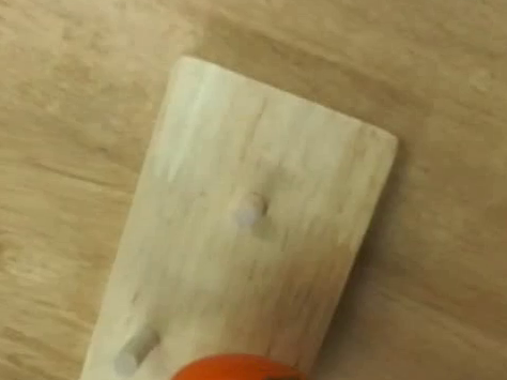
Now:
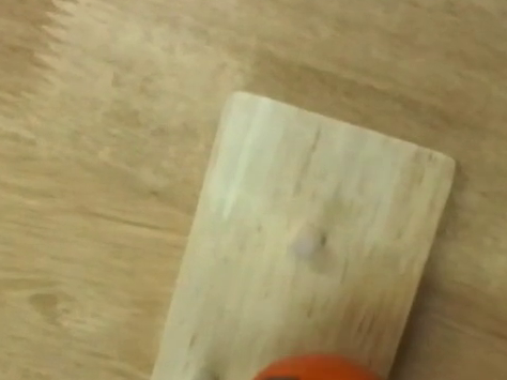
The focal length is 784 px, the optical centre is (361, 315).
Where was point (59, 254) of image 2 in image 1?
[7, 203]
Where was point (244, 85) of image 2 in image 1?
[194, 48]
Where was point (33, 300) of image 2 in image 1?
out of view
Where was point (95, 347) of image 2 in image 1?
[42, 296]
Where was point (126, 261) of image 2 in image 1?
[74, 215]
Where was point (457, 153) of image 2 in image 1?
[401, 129]
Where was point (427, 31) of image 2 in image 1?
[379, 5]
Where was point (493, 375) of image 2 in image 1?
[426, 343]
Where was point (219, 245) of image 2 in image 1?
[164, 207]
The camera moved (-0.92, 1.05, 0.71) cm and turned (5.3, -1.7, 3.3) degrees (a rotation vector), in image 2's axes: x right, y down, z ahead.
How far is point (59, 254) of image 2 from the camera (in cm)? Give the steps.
Match in image 1: (7, 203)
Lens distortion: small
Corrected for the turn = (7, 203) rotated by (-5.3, 1.7, -3.3) degrees = (34, 297)
Disparity in y = 297 - 254 = 43 px
Pixels from centre = 297 - 315 = -18 px
Depth = (focal length · move down - pixels from centre · move ahead) / disparity = (784 · 1.05 - (-18) · 0.71) / 43 = (823.2 - (-12.78)) / 43 = 835.98 / 43 = 19.4 cm
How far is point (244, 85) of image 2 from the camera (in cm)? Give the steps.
Match in image 1: (194, 48)
Lens distortion: small
Corrected for the turn = (194, 48) rotated by (-5.3, 1.7, -3.3) degrees = (210, 137)
Disparity in y = 137 - 85 = 52 px
Pixels from centre = 137 - 315 = -178 px
Depth = (focal length · move down - pixels from centre · move ahead) / disparity = (784 · 1.05 - (-178) · 0.71) / 52 = (823.2 - (-126.38)) / 52 = 949.58 / 52 = 18.3 cm
